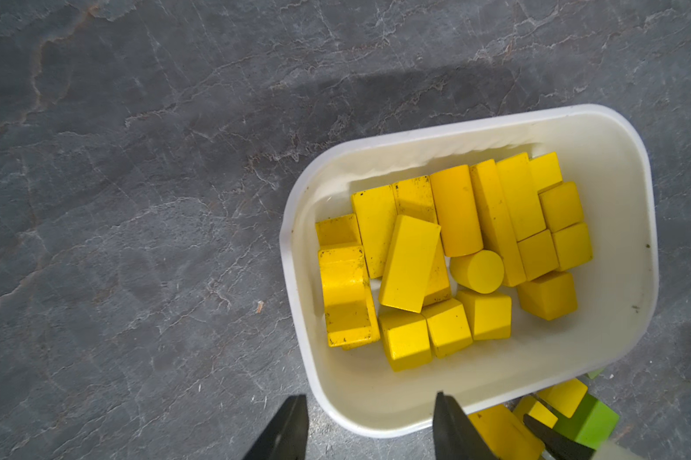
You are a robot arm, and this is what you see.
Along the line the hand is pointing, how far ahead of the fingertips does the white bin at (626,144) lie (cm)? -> Around 14.2 centimeters
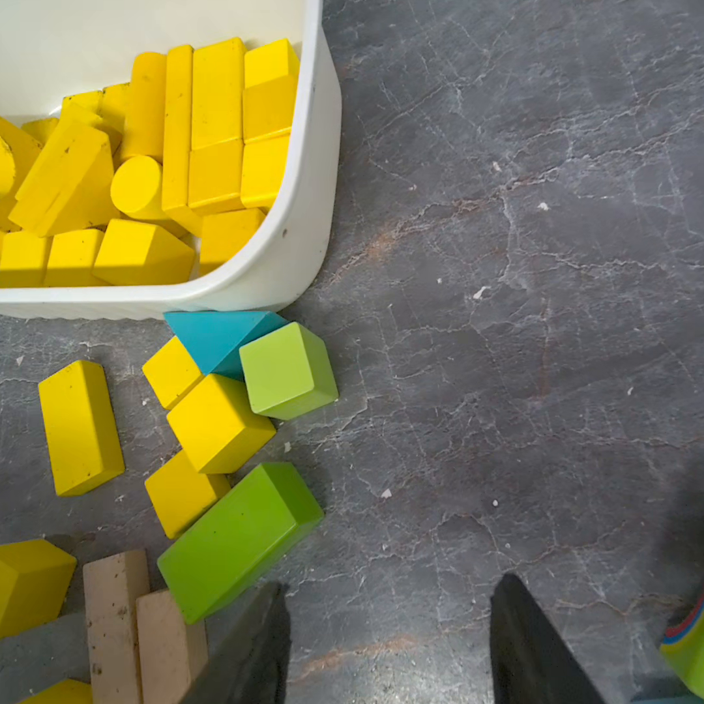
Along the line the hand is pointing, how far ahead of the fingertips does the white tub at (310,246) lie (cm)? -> Around 13.7 centimeters
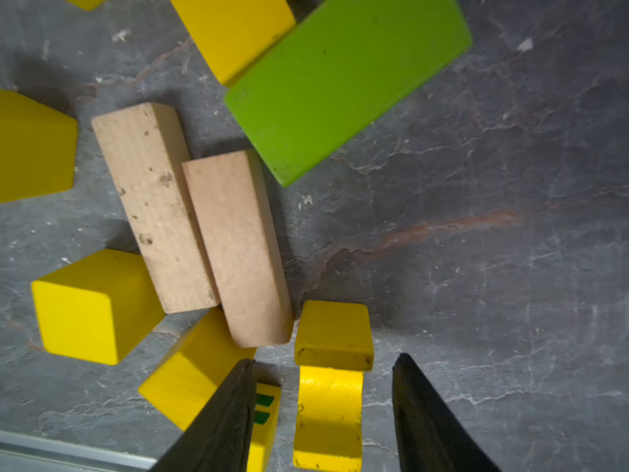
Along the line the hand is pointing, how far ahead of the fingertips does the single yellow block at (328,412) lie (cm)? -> Around 0.8 centimeters
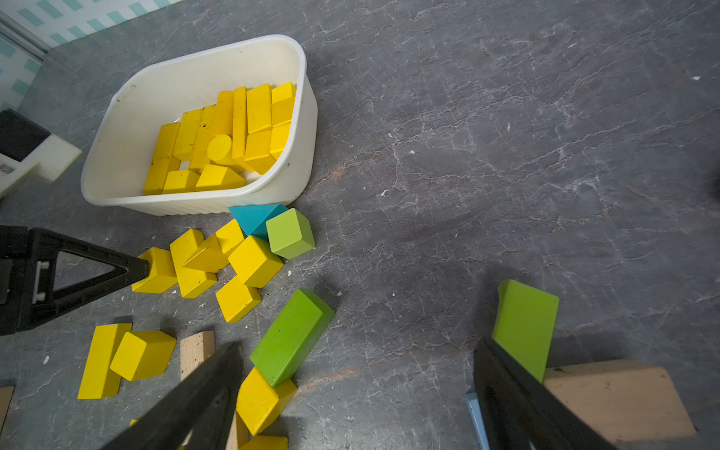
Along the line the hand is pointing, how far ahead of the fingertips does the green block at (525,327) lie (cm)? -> Around 4.8 centimeters
